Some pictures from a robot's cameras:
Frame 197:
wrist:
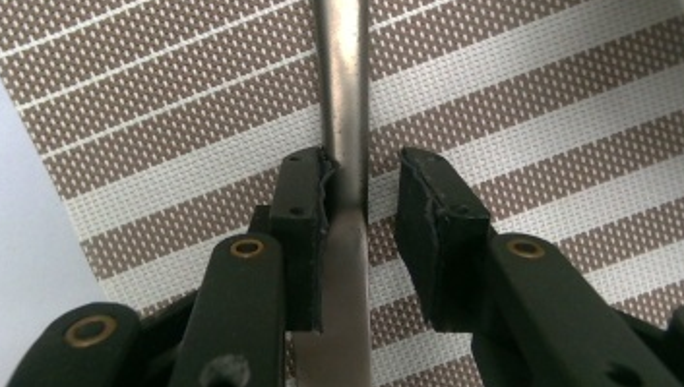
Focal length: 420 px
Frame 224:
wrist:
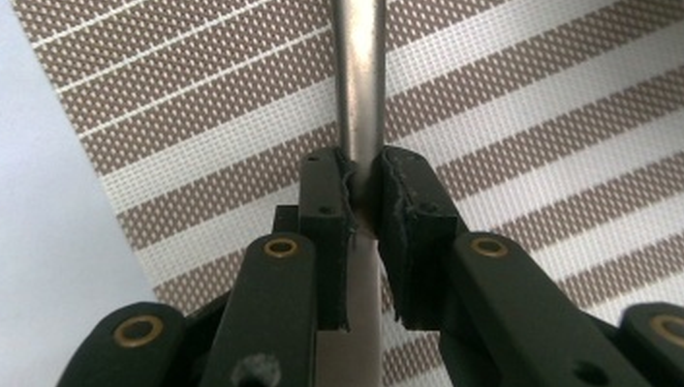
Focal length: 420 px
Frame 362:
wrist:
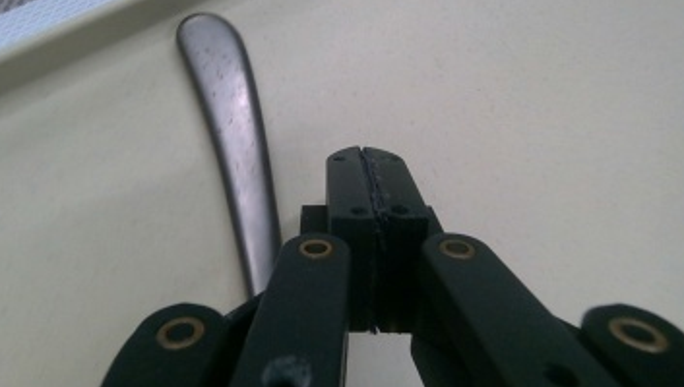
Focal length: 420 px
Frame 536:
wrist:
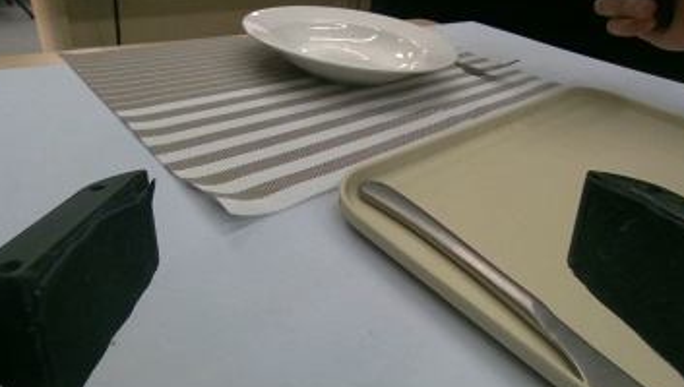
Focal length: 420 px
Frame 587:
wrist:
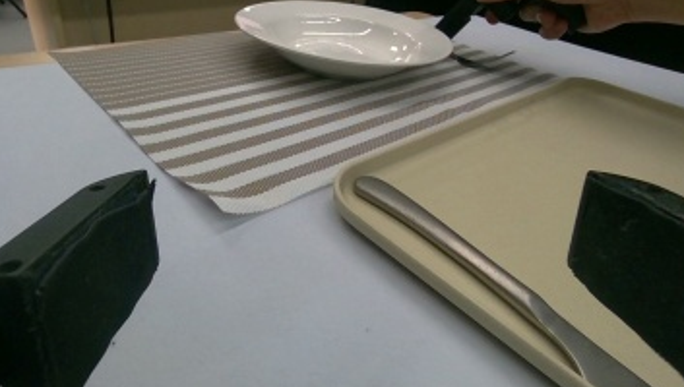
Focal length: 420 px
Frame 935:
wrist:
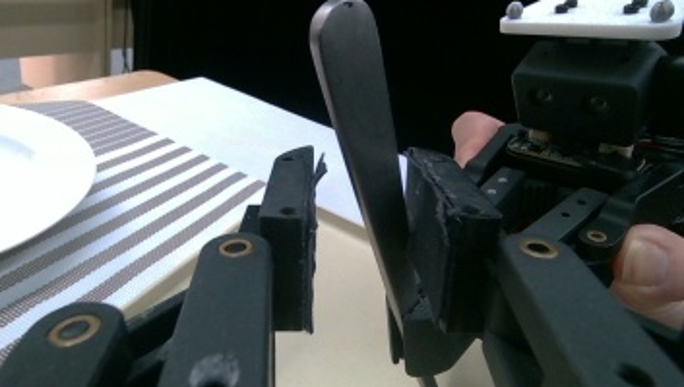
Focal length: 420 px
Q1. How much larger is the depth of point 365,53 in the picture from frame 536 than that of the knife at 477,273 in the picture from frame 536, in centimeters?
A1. 26.4

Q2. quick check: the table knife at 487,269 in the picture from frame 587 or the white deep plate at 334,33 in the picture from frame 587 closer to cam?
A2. table knife

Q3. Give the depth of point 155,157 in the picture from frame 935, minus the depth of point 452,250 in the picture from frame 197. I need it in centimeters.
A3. 31.5

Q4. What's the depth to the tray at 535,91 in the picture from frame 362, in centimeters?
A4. 15.2

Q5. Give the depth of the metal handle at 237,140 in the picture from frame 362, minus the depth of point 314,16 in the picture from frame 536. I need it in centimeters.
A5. -35.7

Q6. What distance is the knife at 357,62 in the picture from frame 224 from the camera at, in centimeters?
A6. 9.1

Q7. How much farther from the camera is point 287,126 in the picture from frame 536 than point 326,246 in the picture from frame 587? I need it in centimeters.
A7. 10.1

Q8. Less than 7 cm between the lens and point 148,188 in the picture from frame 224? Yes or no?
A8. no

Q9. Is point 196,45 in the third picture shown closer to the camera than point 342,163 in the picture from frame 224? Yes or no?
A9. no

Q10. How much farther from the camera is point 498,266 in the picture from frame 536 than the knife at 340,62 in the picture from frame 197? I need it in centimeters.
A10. 11.4

